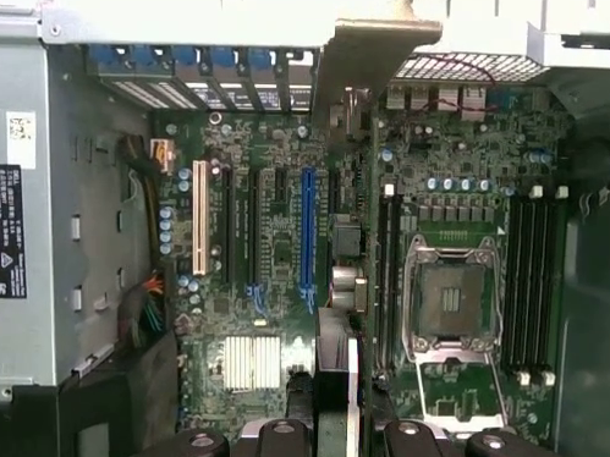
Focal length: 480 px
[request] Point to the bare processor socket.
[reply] <449, 297>
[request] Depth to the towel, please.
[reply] towel not visible
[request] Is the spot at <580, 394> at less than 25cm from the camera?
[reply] nope
